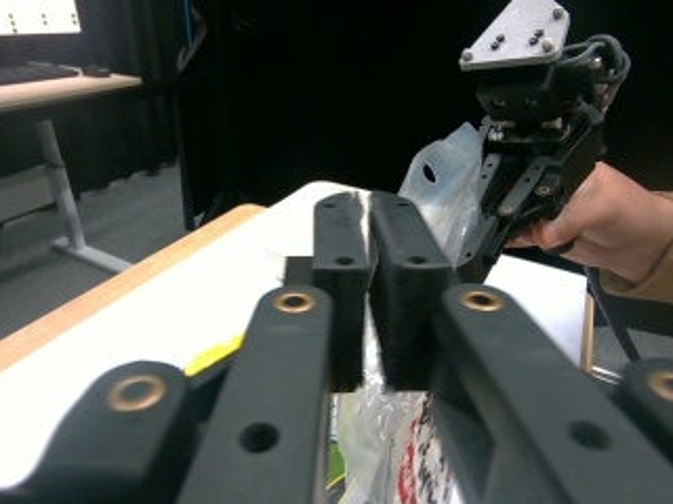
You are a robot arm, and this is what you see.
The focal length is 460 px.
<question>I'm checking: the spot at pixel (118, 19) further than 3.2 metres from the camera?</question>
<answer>Nope.</answer>
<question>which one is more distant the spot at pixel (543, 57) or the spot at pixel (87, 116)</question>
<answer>spot at pixel (87, 116)</answer>
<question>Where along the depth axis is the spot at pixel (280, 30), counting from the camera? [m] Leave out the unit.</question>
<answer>1.33</answer>
